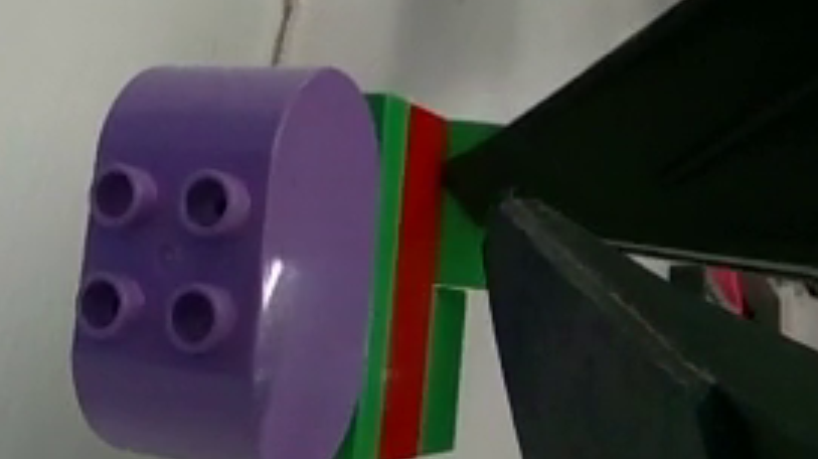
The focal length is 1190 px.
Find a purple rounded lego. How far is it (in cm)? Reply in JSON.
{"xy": [233, 191], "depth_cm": 16.3}
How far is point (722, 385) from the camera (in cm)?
8.5
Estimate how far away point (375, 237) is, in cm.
19.2
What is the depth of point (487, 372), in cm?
56.3
